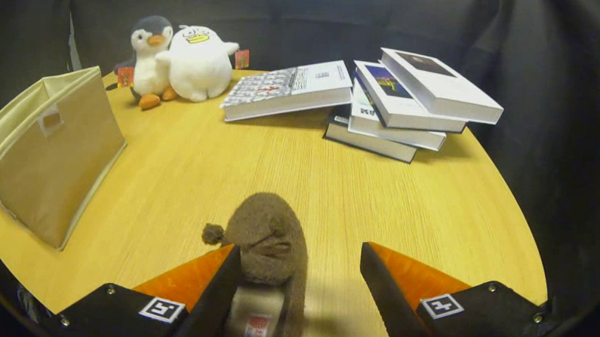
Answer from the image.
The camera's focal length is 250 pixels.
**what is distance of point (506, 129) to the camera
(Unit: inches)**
I'd estimate 20.6 inches.

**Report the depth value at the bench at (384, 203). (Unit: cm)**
About 31.6 centimetres.

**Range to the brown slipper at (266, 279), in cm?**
Its depth is about 18.5 centimetres.

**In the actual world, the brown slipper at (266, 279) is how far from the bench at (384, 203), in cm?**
Close to 19.9 centimetres.

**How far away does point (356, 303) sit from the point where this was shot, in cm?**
21.9 centimetres, roughly.

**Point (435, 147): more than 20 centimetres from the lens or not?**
Yes.

